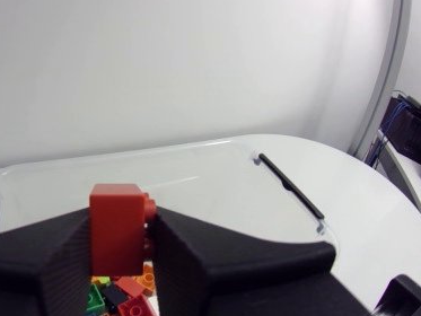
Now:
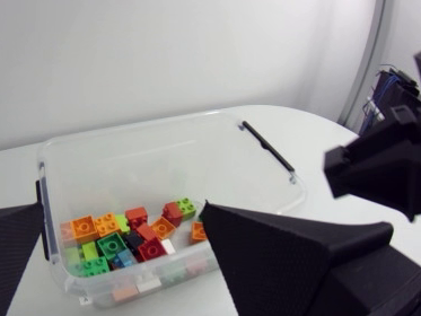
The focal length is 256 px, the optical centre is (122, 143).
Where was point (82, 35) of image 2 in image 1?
[70, 44]
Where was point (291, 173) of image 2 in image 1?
[320, 221]
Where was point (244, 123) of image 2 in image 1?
[261, 156]
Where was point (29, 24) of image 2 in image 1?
[11, 28]
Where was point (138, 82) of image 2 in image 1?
[133, 103]
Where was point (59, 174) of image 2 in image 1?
[18, 210]
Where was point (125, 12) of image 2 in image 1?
[121, 20]
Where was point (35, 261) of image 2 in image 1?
out of view
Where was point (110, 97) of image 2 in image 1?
[99, 118]
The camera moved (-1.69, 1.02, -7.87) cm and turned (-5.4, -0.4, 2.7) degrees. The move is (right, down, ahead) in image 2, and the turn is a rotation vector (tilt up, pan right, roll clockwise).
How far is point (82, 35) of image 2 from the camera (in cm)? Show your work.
Same point in image 1: (70, 44)
Lens distortion: too large to triangulate
Estimated depth ~ 47.9 cm
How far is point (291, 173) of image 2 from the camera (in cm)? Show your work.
Same point in image 1: (320, 221)
Lens distortion: too large to triangulate
Estimated depth ~ 25.6 cm
